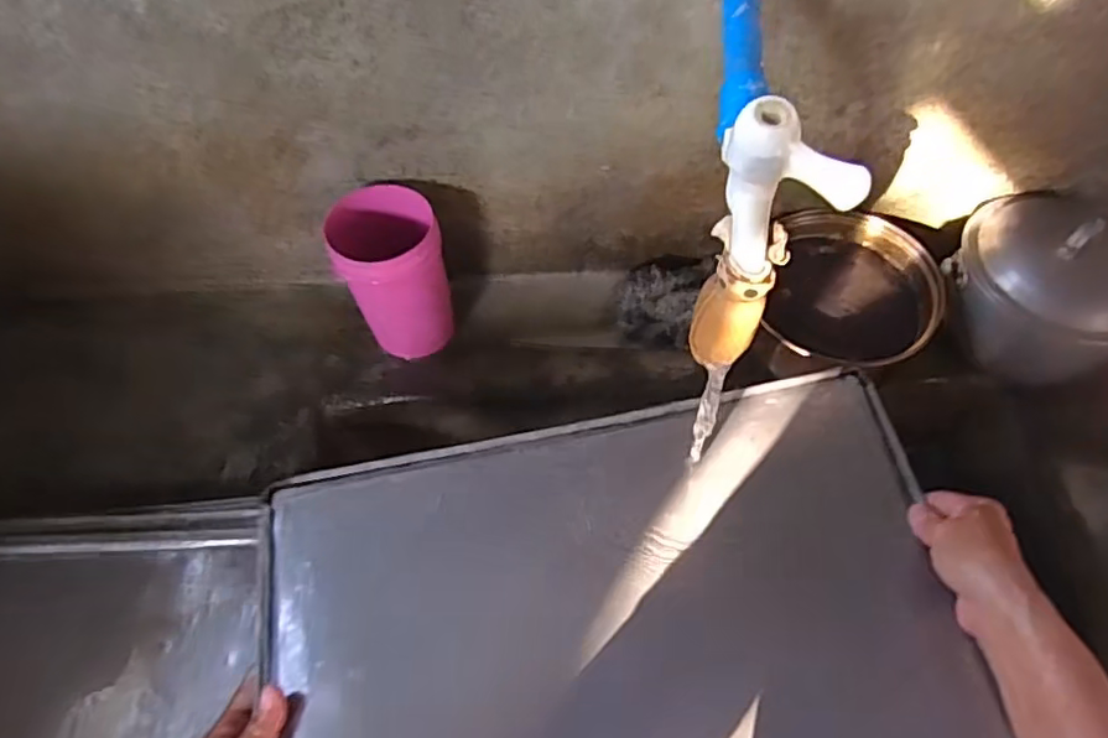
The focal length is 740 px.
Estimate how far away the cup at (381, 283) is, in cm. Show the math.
Edges: (365, 186), (423, 359)
Real span ≈ 16.0 cm
Span in the image = √((423 - 365)² + (359 - 186)²) = 182 px
Distance from the camera = focal length · real span / span in the image = 740 · 16.0 / 182 = 65.1 cm
